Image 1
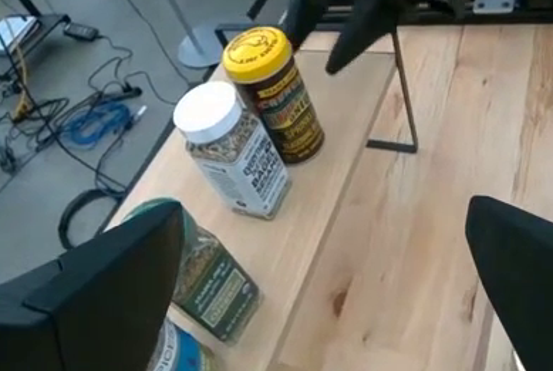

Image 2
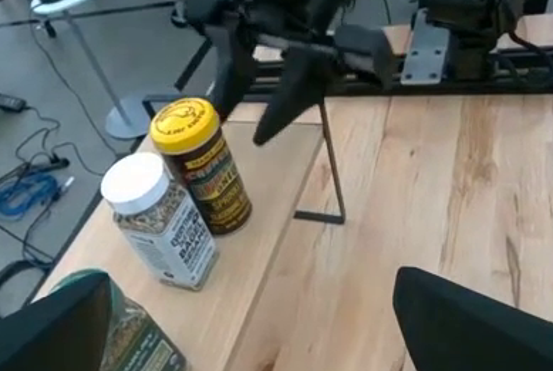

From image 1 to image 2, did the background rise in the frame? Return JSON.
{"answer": "no"}

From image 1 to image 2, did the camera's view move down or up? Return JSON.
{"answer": "up"}

